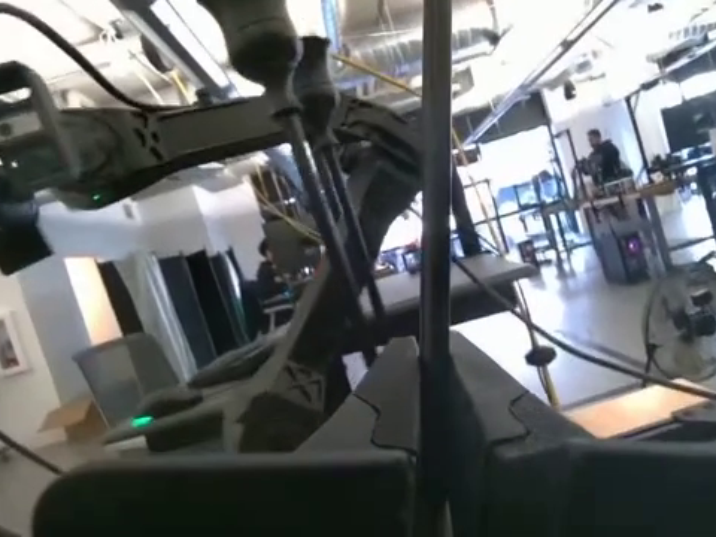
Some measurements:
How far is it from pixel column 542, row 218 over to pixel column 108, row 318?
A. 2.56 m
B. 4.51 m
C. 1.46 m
B.
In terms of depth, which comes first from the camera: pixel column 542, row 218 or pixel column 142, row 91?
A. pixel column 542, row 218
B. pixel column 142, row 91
B.
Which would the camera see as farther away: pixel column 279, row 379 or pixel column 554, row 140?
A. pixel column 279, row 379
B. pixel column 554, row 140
B.
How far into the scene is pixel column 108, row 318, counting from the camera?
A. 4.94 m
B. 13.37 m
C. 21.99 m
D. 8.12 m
A.
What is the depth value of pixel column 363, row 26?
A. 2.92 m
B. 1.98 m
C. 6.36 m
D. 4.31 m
D.
